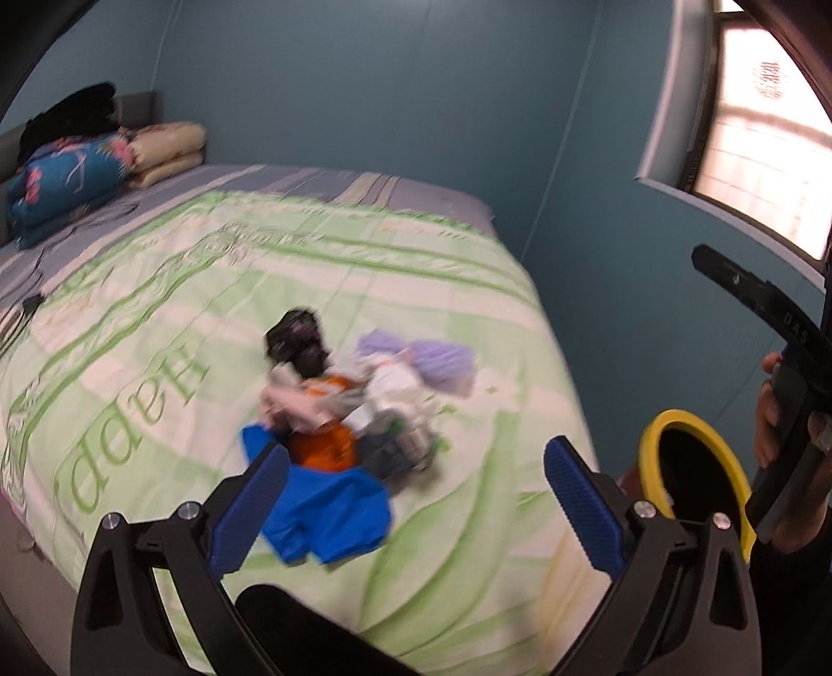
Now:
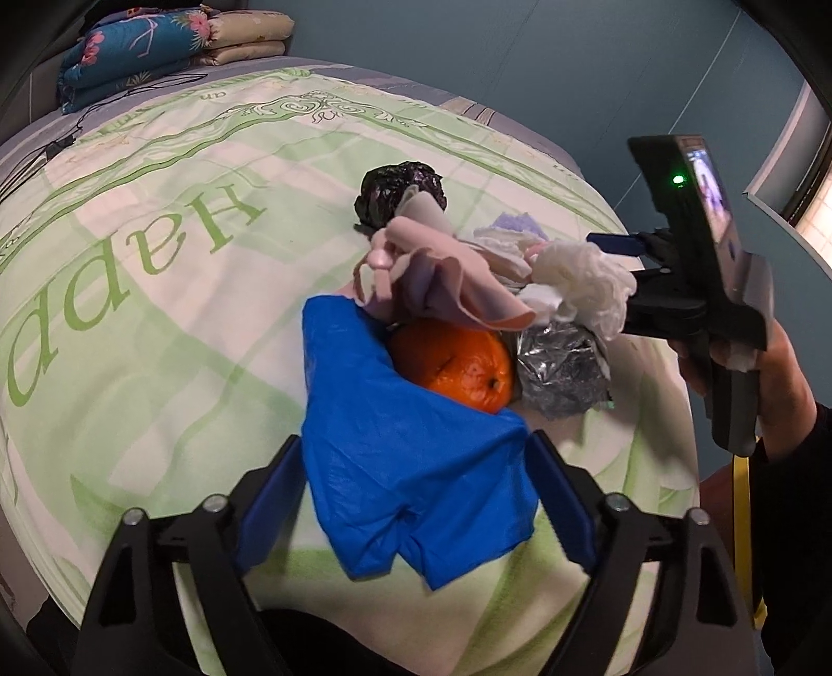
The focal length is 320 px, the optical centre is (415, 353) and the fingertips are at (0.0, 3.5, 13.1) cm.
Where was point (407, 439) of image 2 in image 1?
[292, 490]
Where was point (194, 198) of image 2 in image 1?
[161, 363]
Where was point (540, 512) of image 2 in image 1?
[397, 524]
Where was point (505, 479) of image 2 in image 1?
[361, 506]
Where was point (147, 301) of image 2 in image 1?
[155, 441]
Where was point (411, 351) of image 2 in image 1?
[297, 446]
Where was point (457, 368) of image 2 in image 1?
[318, 451]
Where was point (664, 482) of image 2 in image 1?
[525, 488]
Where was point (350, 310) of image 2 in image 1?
[263, 431]
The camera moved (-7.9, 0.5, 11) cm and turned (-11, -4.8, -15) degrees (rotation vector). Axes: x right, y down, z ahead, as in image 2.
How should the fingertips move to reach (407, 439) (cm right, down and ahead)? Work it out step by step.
Match in image 1: (292, 490)
Lens distortion: too large to triangulate
Estimated depth ≈ 9.7 cm
Right of the camera = (x − centre x) × depth / focal length = (407 − 415) × 9.7 / 320 = -0.2 cm
Down from the camera = (y − centre y) × depth / focal length = (439 − 353) × 9.7 / 320 = 2.6 cm
Offset = (right, down, depth) − fingertips = (-0.2, 2.6, 9.7) − (0.0, 3.5, 13.1) = (-0.2, -0.9, -3.4) cm
Between the fingers? maybe
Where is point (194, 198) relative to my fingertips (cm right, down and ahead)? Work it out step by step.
Match in image 1: (161, 363)
Lens distortion: too large to triangulate
Estimated depth ≈ 18.5 cm
Right of the camera ≈ -17.4 cm
Down from the camera ≈ -12.2 cm
Offset = (right, down, depth) − fingertips = (-17.4, -12.2, 18.5) − (0.0, 3.5, 13.1) = (-17.4, -15.7, 5.4) cm
Between the fingers? no
